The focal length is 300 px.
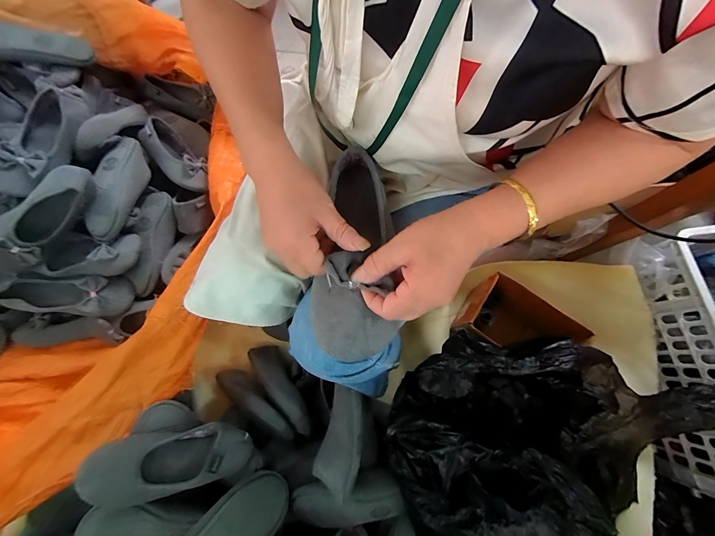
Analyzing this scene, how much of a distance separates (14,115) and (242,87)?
731 mm

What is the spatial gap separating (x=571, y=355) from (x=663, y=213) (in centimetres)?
31.2

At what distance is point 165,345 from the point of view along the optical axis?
573 millimetres

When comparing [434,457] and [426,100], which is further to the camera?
[434,457]

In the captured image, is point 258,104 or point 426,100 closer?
point 426,100

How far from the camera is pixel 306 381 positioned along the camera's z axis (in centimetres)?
69.1

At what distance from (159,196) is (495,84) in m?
0.760

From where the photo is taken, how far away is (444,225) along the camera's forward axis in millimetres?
257

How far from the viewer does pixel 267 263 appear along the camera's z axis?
1.151 ft

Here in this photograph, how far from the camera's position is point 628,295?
696 mm

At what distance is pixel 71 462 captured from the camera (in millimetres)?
537

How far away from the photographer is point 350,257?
11.91 inches

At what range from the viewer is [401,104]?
23.2 centimetres

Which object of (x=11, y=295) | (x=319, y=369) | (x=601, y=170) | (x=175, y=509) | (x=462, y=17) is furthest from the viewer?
(x=11, y=295)

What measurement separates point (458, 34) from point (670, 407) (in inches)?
27.63

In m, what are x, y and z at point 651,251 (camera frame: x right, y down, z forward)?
(0.586, -0.033, 0.608)

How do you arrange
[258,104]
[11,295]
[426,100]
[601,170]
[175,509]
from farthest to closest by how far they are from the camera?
[11,295], [175,509], [258,104], [601,170], [426,100]

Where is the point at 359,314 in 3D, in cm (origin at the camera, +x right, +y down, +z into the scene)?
(0.2, 4.5, 29.3)

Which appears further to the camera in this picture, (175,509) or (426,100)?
(175,509)

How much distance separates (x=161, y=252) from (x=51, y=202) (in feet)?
0.643

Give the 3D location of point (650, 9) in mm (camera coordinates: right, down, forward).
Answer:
(134, -118, 139)

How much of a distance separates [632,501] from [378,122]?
0.710 metres

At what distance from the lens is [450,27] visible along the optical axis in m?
0.170
